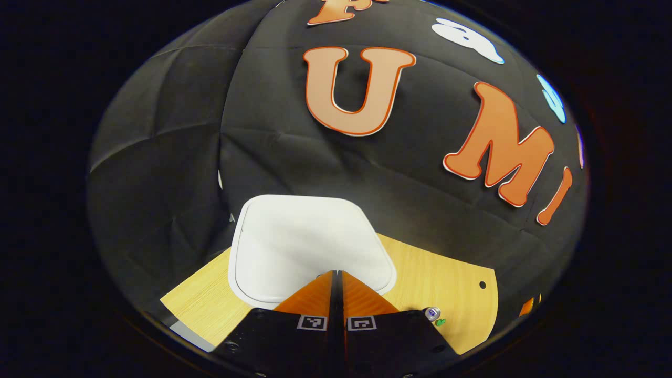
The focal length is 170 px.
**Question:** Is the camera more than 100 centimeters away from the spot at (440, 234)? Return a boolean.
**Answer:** False

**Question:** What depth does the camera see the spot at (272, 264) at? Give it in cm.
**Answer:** 16.2 centimeters.

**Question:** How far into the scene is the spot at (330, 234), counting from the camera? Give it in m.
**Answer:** 0.237 meters.

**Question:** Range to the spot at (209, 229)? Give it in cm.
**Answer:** 67.2 centimeters.

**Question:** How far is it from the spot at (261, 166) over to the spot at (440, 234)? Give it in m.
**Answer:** 0.781 meters.

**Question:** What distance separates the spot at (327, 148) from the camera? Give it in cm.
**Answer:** 53.6 centimeters.

